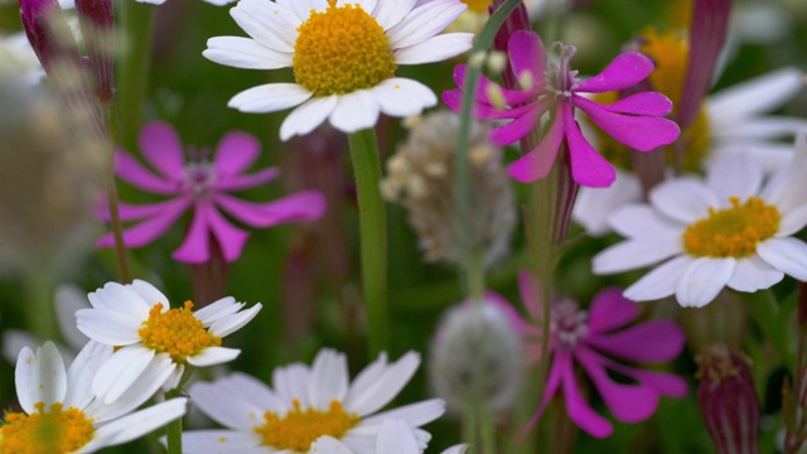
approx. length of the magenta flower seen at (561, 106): 2.5 cm.
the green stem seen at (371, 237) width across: 0.3 cm.
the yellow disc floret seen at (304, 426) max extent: 1.1 cm.
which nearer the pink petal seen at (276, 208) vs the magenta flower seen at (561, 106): The magenta flower.
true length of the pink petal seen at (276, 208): 1.3 cm.
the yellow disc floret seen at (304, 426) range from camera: 18.3 cm.
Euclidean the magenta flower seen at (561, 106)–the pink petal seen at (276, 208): 5.2 cm.
